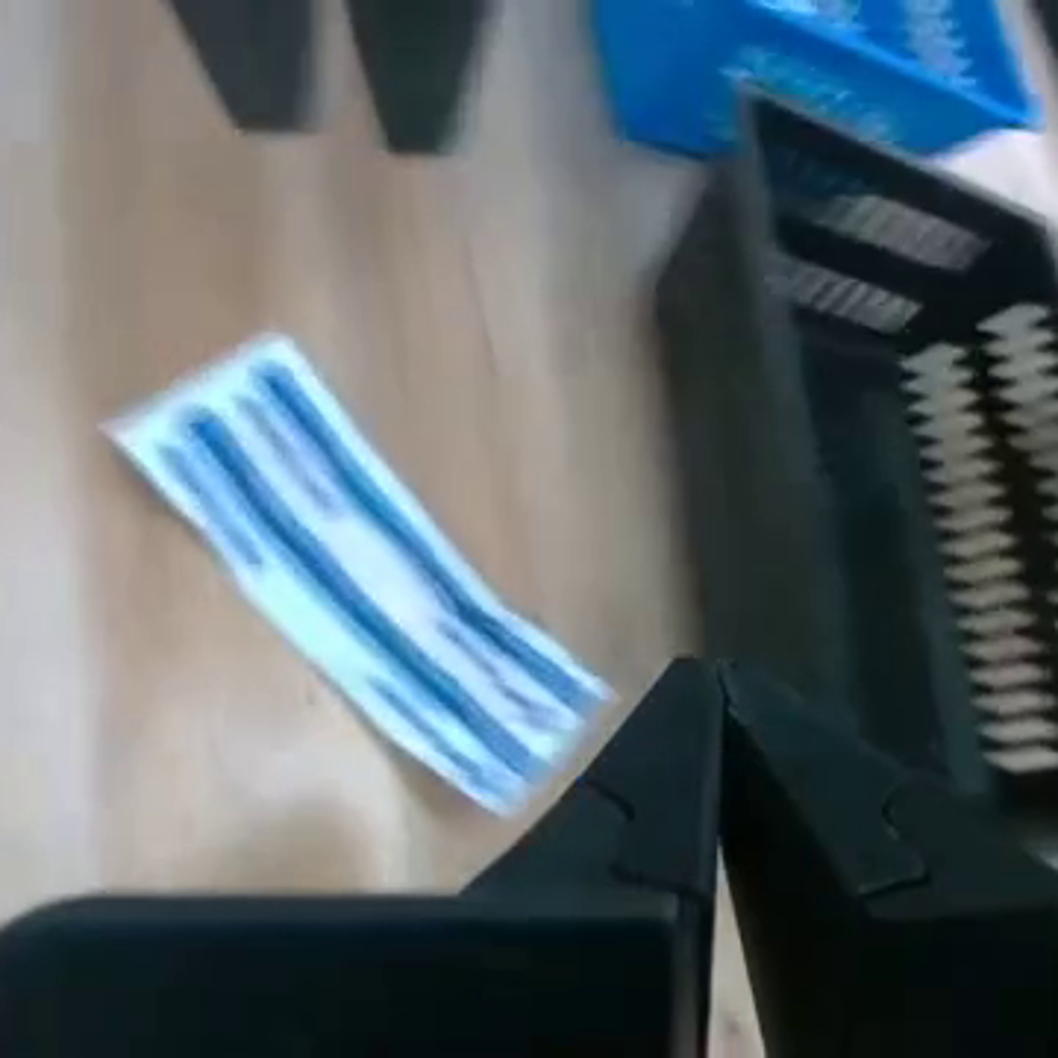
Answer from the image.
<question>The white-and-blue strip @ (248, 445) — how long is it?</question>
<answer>close to 9.2 centimetres</answer>
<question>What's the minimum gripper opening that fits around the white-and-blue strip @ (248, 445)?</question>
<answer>That'd be about 3.3 centimetres.</answer>
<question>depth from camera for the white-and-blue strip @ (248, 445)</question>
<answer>Maybe 16.4 centimetres.</answer>
